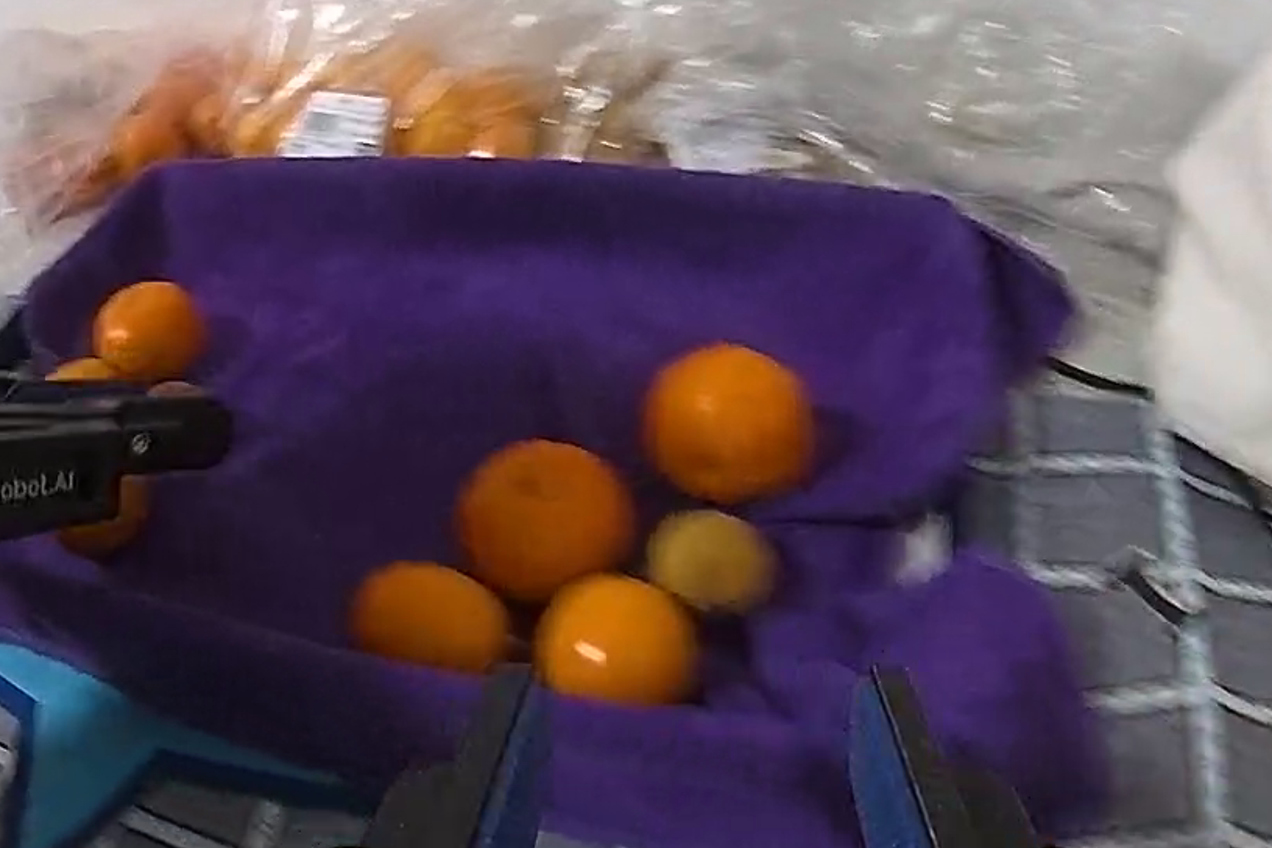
Query: Given the location of the yellowish fruit at [711, 558], what camera-frame translation (left/right, up/down, forward/back) would bring the large orange at [546, 516] to it? Report lengths in metres.
Result: 0.038 right / 0.009 down / 0.003 back
Query: Could you work out how the yellowish fruit at [711, 558] must move to reach the big orange at [616, 643], in terms of the camera's left/right, up/down and forward/back? Report lengths in metres.
Result: 0.020 left / 0.016 down / 0.020 back
Query: I'm curious, is the yellowish fruit at [711, 558] narrower than 0.05m? Write 1 for yes and 0 for no.
Result: 1
